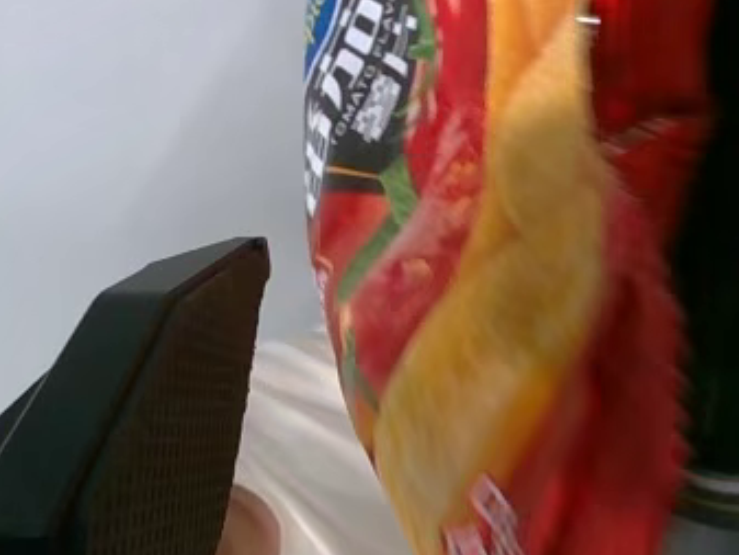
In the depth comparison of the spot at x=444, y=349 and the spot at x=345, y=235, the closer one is the spot at x=444, y=349.
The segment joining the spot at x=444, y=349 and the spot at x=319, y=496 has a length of 23.5 inches.
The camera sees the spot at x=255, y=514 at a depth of 25.3 inches.
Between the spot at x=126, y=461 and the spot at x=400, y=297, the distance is 3.1 inches.
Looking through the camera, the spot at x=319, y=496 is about 27.3 inches away.
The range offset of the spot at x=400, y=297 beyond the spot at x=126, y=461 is 2.9 inches.
